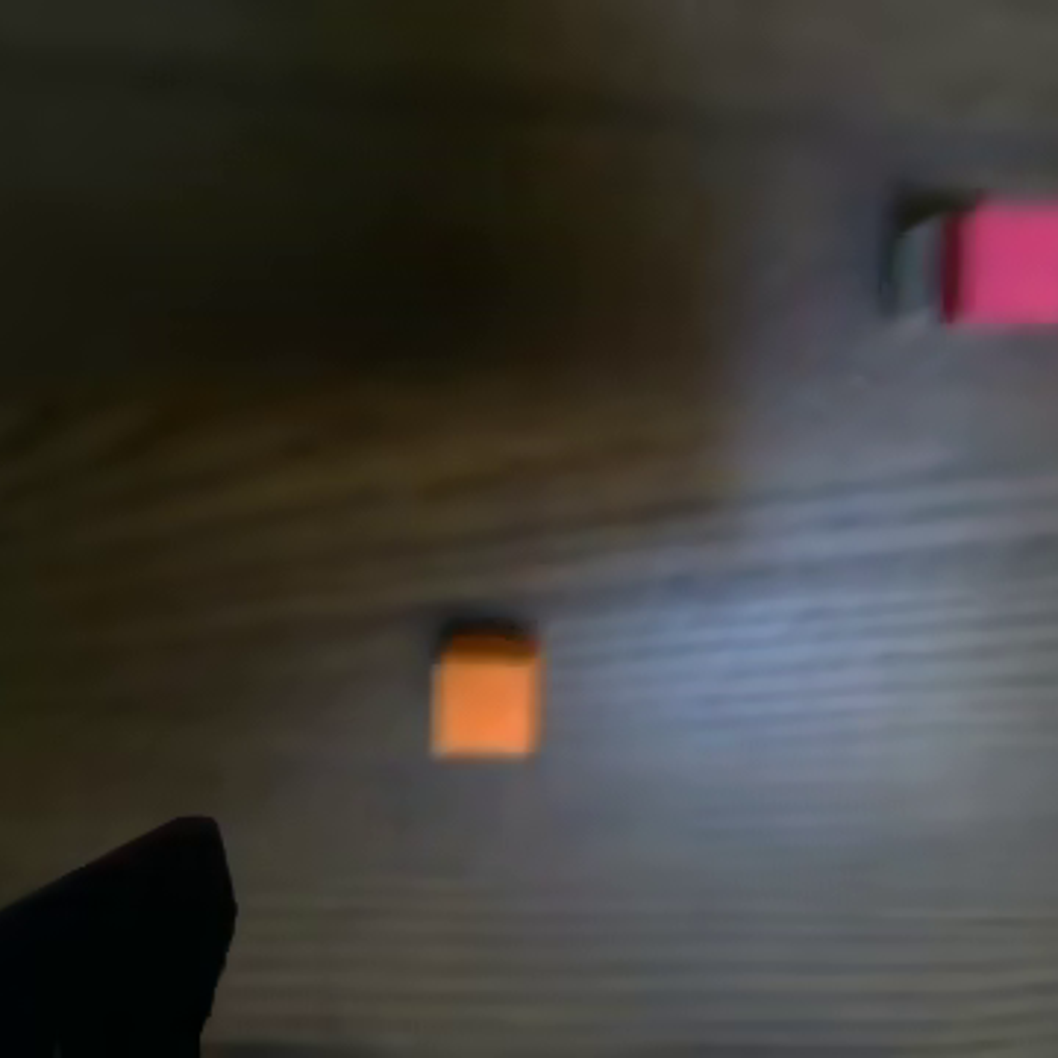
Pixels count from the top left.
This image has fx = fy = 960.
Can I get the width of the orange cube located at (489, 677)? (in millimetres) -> roughly 28 mm
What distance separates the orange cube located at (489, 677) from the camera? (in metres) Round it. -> Maybe 0.26 m.
